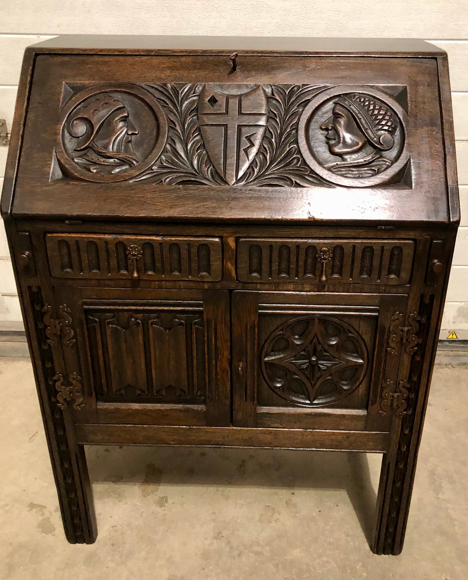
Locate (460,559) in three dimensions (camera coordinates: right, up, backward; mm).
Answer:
(710, -845, -1531)

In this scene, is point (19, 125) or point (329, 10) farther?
point (329, 10)

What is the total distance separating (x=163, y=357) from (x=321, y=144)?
68 cm

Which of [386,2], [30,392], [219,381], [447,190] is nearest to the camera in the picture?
[447,190]

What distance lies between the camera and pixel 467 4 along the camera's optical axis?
70.7 inches

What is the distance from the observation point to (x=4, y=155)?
6.78 ft

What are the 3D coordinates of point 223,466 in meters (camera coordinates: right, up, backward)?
(-0.04, -0.67, -1.86)

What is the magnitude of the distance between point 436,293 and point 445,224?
18 cm

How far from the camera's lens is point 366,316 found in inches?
48.4

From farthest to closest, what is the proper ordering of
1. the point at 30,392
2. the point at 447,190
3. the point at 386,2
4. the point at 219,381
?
1. the point at 30,392
2. the point at 386,2
3. the point at 219,381
4. the point at 447,190

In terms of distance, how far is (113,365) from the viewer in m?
1.33

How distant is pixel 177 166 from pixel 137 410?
0.68 meters

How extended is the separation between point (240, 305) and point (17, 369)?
1614 mm

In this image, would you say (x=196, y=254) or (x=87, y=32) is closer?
(x=196, y=254)

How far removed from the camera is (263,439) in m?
1.40

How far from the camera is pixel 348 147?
46.9 inches

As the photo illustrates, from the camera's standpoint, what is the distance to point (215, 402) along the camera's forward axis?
4.46 feet

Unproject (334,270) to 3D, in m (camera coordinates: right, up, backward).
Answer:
(0.24, 0.05, -1.18)

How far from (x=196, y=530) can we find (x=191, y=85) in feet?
4.46

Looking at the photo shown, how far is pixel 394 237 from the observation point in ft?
3.74

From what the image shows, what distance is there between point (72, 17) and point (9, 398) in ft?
5.23

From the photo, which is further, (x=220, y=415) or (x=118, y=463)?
(x=118, y=463)

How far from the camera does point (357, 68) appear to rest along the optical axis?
1207 millimetres
